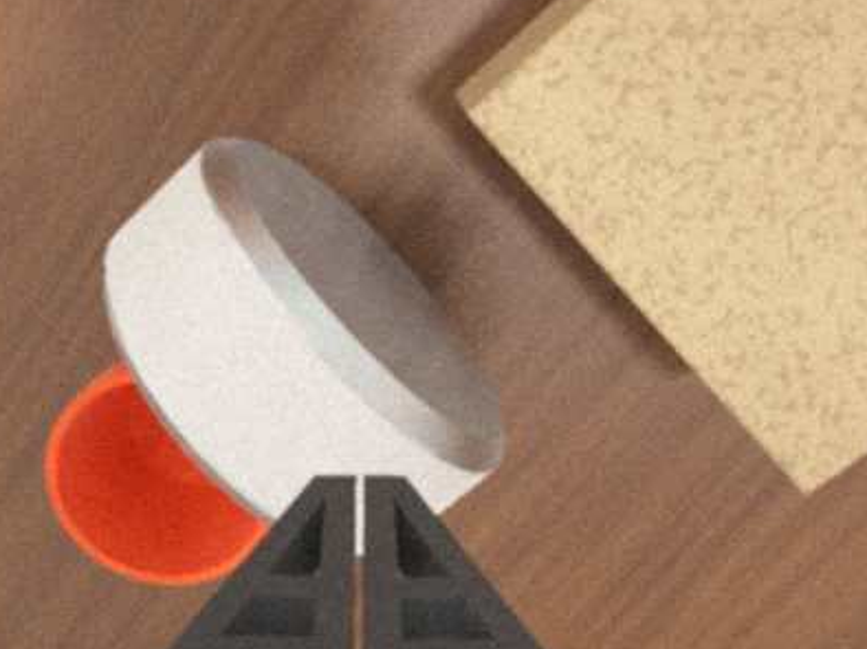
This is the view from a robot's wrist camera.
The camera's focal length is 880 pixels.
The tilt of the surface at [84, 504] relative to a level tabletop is 88°.
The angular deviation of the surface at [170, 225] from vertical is 33°.
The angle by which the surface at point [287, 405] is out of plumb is 86°.
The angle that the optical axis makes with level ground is 72°.
